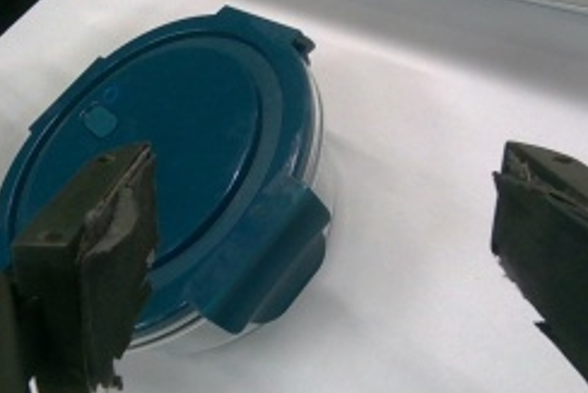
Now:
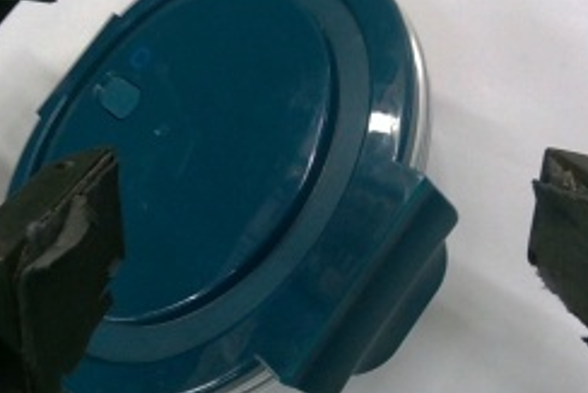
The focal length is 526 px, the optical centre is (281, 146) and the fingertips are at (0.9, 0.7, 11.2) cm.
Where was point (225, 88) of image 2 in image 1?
[180, 120]
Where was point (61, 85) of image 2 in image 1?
[52, 107]
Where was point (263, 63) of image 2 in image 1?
[209, 105]
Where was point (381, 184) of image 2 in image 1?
[277, 188]
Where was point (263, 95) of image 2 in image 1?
[207, 127]
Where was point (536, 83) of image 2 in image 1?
[415, 136]
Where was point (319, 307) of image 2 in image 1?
[231, 268]
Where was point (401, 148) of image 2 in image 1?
[296, 168]
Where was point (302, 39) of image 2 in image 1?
[238, 90]
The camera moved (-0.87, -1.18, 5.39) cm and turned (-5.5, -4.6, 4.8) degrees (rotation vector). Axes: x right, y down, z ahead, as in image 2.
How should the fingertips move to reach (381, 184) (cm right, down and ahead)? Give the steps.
In image 1: (277, 188)
Lens distortion: small
Without the rotation = (277, 188) rotated by (5.5, 4.6, -4.8) degrees = (321, 136)
Disparity in x = 321 - 381 = -60 px
Pixels from centre = 321 - 281 = 40 px
Depth = (focal length * move right - pixels from centre * move ahead) / disparity = (526 * (-0.87) - 40 * 5.39) / (-60) = (-457.62 - 215.6) / (-60) = -673.22 / (-60) = 11.2 cm
Right of the camera = (x - centre x) * depth / focal length = (381 - 281) * 11.2 / 526 = 2.1 cm
Down from the camera = (y - centre y) * depth / focal length = (184 - 146) * 11.2 / 526 = 0.8 cm
Offset = (right, down, depth) - fingertips = (2.1, 0.8, 11.2) - (0.9, 0.7, 11.2) = (1.2, 0.1, 0.0) cm
Would closing now pinch that exact spot? yes
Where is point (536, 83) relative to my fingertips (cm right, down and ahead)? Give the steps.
In image 1: (415, 136)
Lens distortion: small
Without the rotation = (415, 136) rotated by (5.5, 4.6, -4.8) degrees = (459, 71)
Disparity in x = 459 - 536 = -77 px
Pixels from centre = 459 - 281 = 178 px
Depth = (focal length * move right - pixels from centre * move ahead) / disparity = (526 * (-0.87) - 178 * 5.39) / (-77) = (-457.62 - 959.42) / (-77) = -1417.04 / (-77) = 18.4 cm
Right of the camera = (x - centre x) * depth / focal length = (536 - 281) * 18.4 / 526 = 8.9 cm
Down from the camera = (y - centre y) * depth / focal length = (83 - 146) * 18.4 / 526 = -2.2 cm
Offset = (right, down, depth) - fingertips = (8.9, -2.2, 18.4) - (0.9, 0.7, 11.2) = (8.0, -2.9, 7.2) cm
Would closing now pinch that exact spot? no
